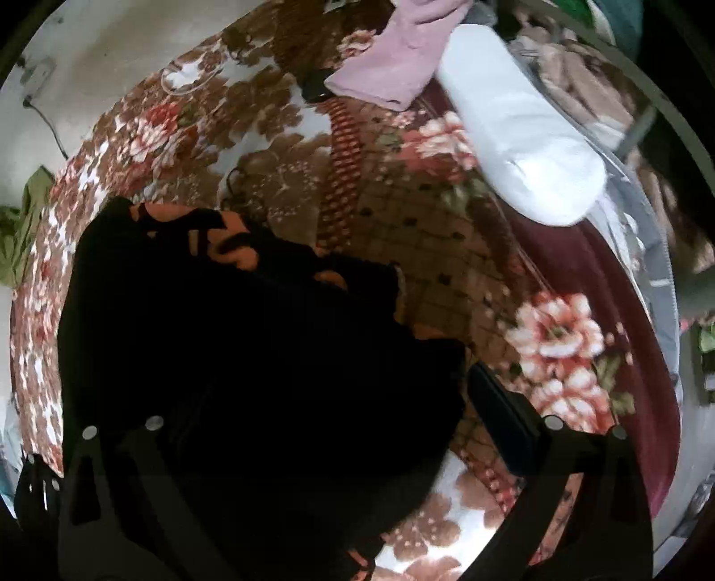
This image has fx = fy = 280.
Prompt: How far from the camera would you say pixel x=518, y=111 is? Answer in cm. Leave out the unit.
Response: 23.9

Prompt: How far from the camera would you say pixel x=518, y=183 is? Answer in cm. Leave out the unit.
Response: 22.2

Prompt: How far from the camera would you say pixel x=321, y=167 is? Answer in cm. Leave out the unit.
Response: 34.7

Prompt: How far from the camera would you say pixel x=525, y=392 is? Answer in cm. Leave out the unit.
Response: 21.4

